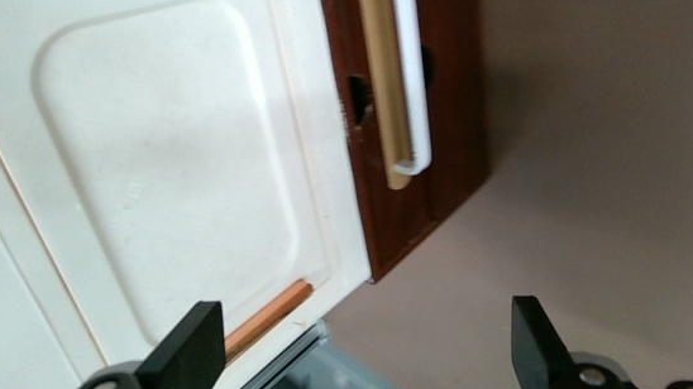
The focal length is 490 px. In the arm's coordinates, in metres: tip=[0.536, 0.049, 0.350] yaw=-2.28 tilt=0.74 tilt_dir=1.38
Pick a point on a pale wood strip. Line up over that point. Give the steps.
Pale wood strip: pixel (378, 68)
Spot straight below the gripper: (647, 22)
Offset right in the picture ≈ -0.160 m
Offset up in the picture ≈ -0.028 m
Picture right, in the arm's axes = (cos(yaw), sin(yaw)) = (cos(-2.28), sin(-2.28)) = (-0.651, -0.759)
Picture up, in the arm's axes = (-sin(yaw), cos(yaw)) = (0.759, -0.651)
Move = offset right · picture right + offset up · picture up = -0.160 · (-0.651, -0.759) + (-0.028) · (0.759, -0.651) = (0.083, 0.140) m
Goal = tip + move = (0.536, 0.049) + (0.083, 0.140) = (0.619, 0.189) m
Length of the move = √(0.083² + 0.140²) = 0.163 m
Lined up already (within 0.02 m)? 0.163 ≥ 0.02, so no
